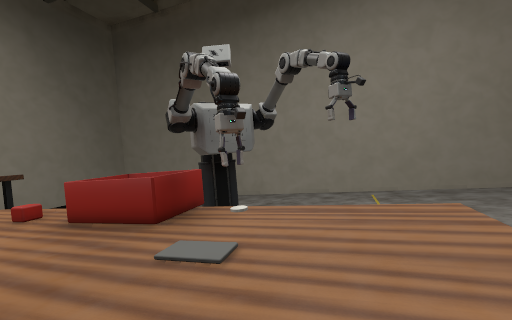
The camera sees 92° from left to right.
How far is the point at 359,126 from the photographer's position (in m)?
5.03

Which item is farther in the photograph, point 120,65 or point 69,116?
point 120,65

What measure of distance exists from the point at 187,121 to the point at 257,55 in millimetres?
4922

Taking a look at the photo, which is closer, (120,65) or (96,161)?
(96,161)

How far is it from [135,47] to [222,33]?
255.4cm

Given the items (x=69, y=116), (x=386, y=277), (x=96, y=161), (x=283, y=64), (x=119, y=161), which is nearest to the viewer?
(x=386, y=277)

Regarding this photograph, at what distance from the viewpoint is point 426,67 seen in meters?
4.62

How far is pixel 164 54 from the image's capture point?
6369mm

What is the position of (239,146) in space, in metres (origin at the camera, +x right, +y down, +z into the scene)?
(-0.049, -0.040, 0.733)

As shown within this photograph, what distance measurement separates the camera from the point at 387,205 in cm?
62.1

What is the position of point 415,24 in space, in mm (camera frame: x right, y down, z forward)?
(2970, -2523, 4636)

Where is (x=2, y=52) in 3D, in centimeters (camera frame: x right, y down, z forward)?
(-463.8, -196.7, 455.5)

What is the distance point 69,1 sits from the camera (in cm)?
573.3

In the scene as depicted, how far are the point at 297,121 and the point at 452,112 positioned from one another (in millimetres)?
2814

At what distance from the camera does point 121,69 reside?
6822mm

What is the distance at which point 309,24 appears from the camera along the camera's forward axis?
522.4 centimetres

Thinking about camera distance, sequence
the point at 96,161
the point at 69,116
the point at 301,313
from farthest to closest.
the point at 96,161
the point at 69,116
the point at 301,313

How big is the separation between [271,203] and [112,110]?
512.1 cm

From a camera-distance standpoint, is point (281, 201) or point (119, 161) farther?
point (119, 161)

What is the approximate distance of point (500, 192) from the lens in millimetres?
4003

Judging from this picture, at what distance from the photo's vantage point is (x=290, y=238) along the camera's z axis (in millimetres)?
446

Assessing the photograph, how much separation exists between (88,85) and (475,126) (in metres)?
8.29

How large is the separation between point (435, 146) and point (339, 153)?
1699mm
